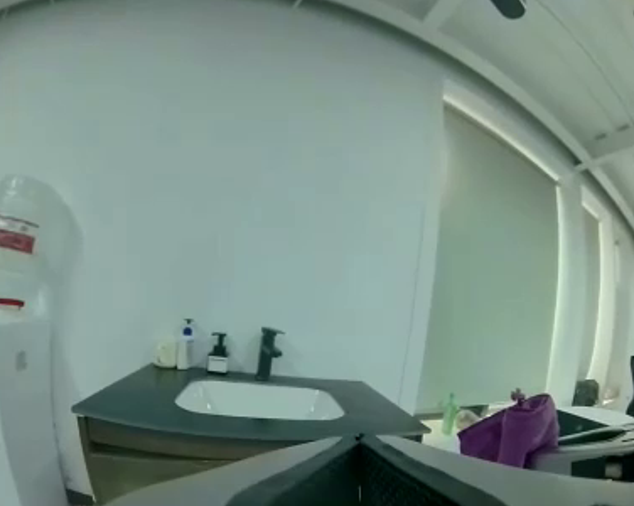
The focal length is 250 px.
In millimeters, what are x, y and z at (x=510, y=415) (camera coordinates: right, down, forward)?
(160, 129, 146)

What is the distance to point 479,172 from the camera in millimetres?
1557

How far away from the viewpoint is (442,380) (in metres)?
1.194

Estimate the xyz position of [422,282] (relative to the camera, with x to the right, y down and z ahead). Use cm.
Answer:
(49.0, 12.7, 112.1)

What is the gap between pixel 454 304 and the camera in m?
1.297

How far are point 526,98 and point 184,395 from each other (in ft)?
9.090

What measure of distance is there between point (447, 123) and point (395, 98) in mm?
521

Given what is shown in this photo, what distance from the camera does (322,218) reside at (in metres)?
1.061

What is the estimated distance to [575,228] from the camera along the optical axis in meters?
1.819

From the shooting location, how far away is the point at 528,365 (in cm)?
141.2

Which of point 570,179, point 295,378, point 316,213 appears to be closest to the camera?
point 295,378

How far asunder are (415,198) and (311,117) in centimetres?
61.3

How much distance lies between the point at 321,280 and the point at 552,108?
250.4 centimetres

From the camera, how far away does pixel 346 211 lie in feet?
3.583

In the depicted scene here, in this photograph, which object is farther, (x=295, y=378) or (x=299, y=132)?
(x=299, y=132)

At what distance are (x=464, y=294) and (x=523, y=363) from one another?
2.814 feet

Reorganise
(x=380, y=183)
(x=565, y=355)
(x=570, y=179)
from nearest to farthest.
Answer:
(x=380, y=183) → (x=565, y=355) → (x=570, y=179)

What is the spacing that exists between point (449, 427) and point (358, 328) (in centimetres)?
85.6

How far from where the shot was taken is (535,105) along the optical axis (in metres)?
1.582

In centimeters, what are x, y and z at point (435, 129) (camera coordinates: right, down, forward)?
(64.5, -72.8, 133.3)

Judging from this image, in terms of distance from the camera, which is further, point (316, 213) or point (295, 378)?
point (316, 213)

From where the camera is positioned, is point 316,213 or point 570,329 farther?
point 570,329

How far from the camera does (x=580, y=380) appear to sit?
61.73 inches
